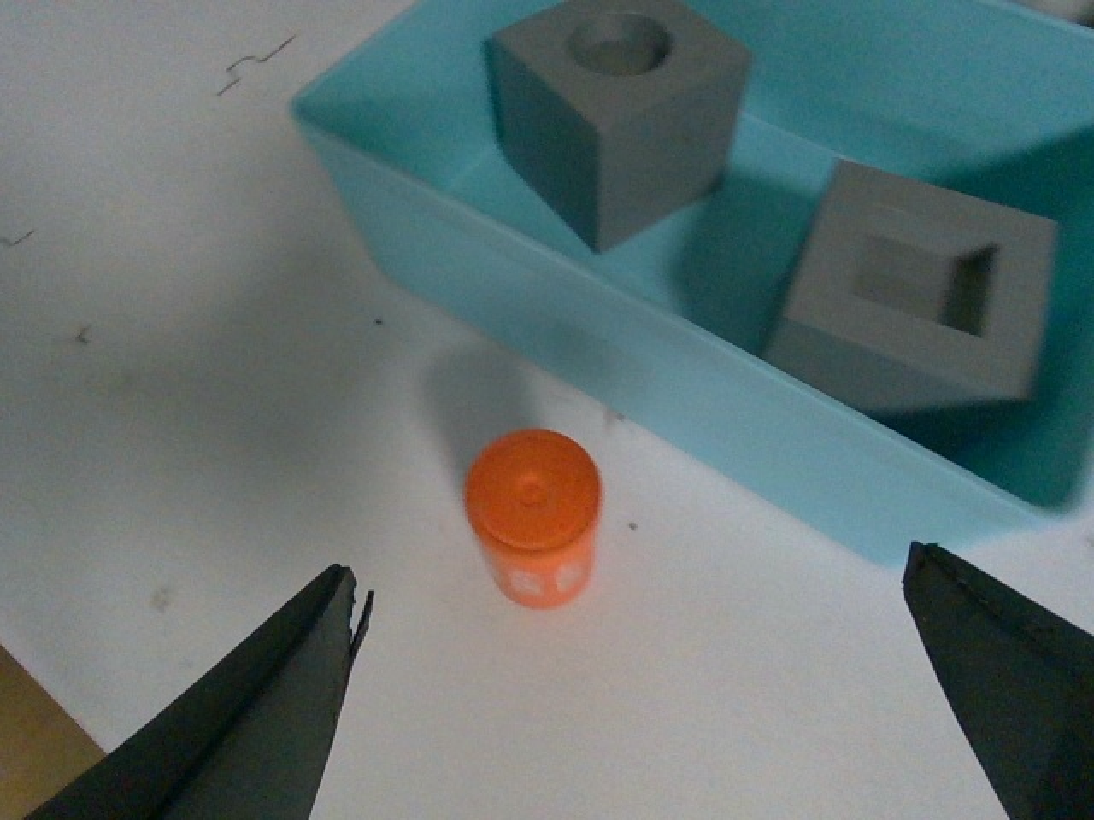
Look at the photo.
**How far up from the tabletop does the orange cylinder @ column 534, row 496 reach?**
Its top is 84 mm up.

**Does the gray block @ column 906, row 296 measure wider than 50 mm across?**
yep

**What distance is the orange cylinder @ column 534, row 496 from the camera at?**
It's about 225 mm away.

